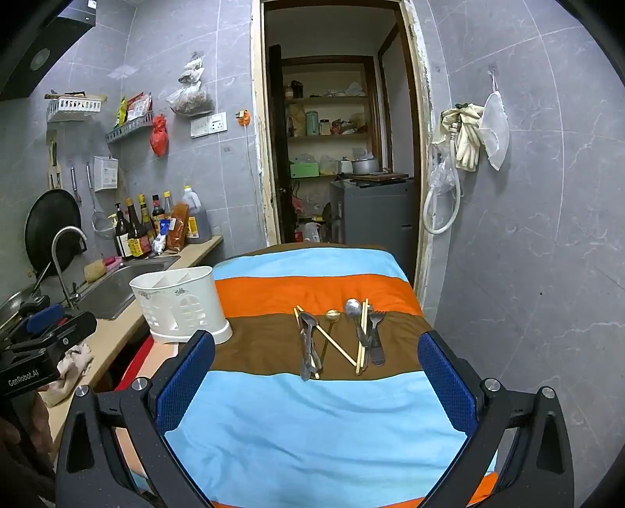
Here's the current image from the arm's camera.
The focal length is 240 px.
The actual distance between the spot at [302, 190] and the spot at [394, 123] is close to 1.03 m.
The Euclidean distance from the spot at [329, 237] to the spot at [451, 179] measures 1.29 m.
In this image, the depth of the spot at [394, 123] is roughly 1.62 m.
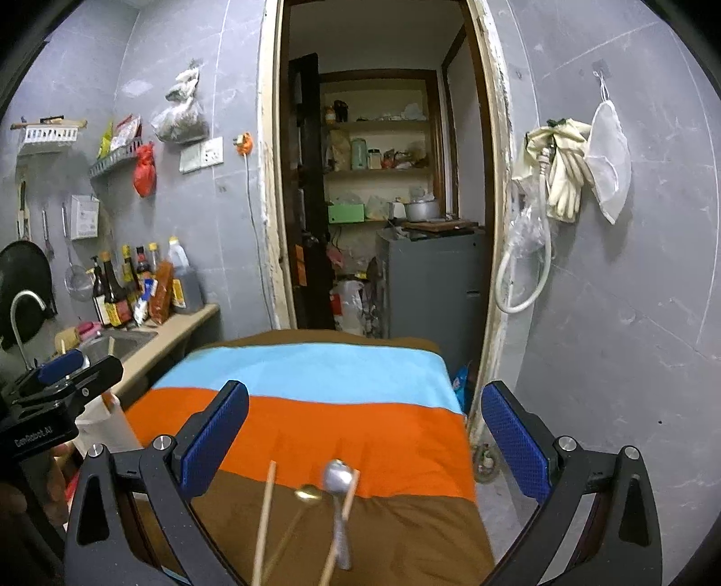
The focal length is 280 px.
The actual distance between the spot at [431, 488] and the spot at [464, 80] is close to 1.80 m.
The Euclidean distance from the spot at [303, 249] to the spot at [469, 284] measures 0.93 m.
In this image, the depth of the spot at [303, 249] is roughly 1.56 m.
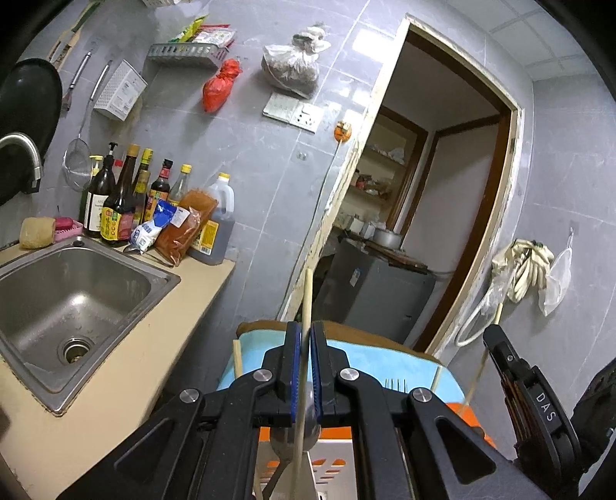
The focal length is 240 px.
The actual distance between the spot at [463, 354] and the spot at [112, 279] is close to 1.35 m.
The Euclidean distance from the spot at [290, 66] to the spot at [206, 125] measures 0.31 m.
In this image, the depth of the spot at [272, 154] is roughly 0.64 m.
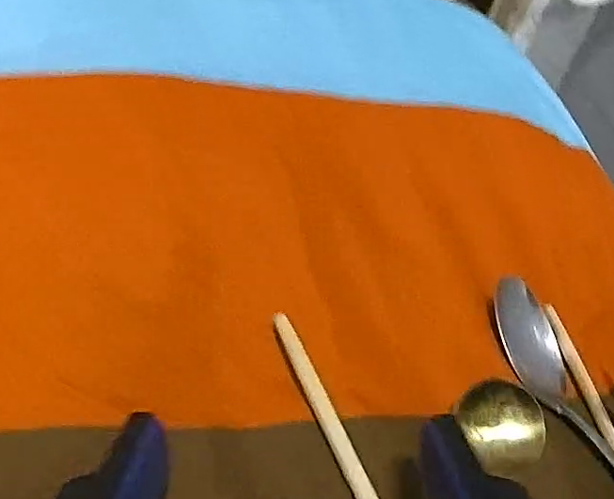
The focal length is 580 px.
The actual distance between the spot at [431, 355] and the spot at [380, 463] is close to 0.04 m.
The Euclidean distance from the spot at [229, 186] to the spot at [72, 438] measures 0.10 m.
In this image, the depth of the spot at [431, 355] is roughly 0.17 m.
